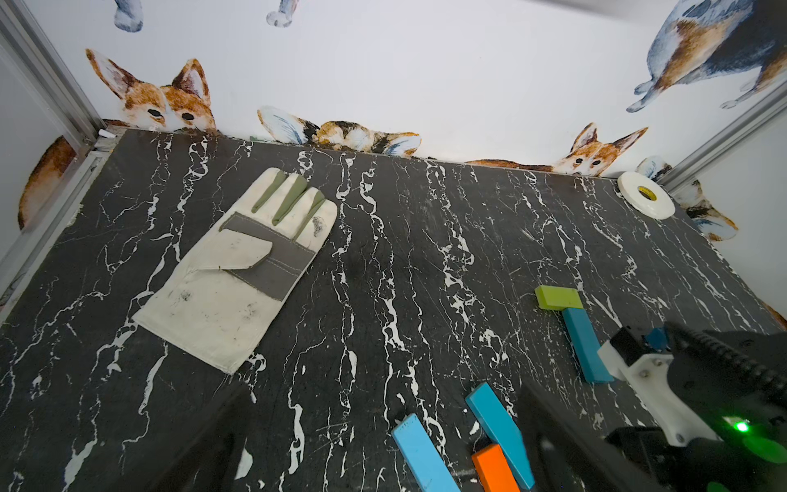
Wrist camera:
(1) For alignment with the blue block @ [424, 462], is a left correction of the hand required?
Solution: no
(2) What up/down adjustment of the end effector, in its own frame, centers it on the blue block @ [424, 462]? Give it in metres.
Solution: down 0.207m
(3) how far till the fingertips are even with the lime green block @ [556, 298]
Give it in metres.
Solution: 0.257m
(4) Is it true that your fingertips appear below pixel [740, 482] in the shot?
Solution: no
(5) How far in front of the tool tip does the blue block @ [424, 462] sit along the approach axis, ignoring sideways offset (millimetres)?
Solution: 82mm
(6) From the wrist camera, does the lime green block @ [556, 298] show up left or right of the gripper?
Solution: right
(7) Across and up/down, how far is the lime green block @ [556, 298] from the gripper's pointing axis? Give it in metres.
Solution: right 0.248m / down 0.162m
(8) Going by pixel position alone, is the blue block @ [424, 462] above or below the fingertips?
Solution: below
